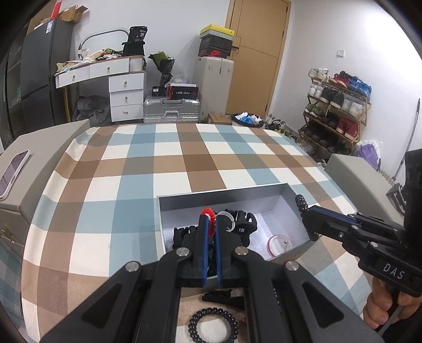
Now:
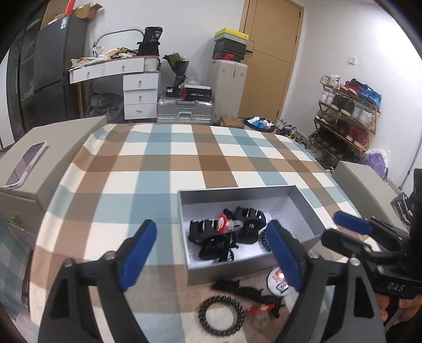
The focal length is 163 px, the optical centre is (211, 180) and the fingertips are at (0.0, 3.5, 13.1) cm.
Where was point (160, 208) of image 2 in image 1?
[143, 215]
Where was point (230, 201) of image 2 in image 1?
[217, 204]
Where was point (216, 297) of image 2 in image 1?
[206, 309]
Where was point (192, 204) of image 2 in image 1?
[174, 209]
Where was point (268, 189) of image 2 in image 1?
[259, 188]
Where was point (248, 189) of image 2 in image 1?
[236, 190]
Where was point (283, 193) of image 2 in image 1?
[274, 192]
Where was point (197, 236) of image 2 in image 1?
[180, 245]
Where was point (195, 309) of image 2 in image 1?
[185, 323]
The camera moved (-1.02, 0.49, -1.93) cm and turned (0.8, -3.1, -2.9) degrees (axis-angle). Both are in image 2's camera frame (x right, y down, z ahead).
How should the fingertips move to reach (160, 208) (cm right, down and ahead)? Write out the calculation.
Match in image 1: (143, 215)
Lens distortion: small
Corrected for the turn = (143, 215) rotated by (-0.8, 3.1, 2.9) degrees = (151, 213)
Shift in x = 151 - 160 = -9 px, too small to triangulate
Estimated depth ~ 24.3 cm
Right of the camera ~ -8.0 cm
Down from the camera ~ 4.5 cm
Offset = (right, down, depth) - fingertips = (-8.0, 4.5, 24.3) - (0.0, 3.5, 13.1) = (-8.0, 1.0, 11.2) cm
Between the fingers? no
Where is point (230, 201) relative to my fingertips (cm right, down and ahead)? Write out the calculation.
Match in image 1: (217, 204)
Lens distortion: small
Corrected for the turn = (217, 204) rotated by (-0.8, 3.1, 2.9) degrees = (225, 207)
Shift in y = 207 - 201 = 6 px, too small to triangulate
Estimated depth ~ 22.4 cm
Right of the camera = (x - centre x) * depth / focal length = (230 - 211) * 22.4 / 163 = 2.6 cm
Down from the camera = (y - centre y) * depth / focal length = (201 - 180) * 22.4 / 163 = 2.9 cm
Offset = (right, down, depth) - fingertips = (2.6, 2.9, 22.4) - (0.0, 3.5, 13.1) = (2.6, -0.6, 9.3) cm
Between the fingers? no
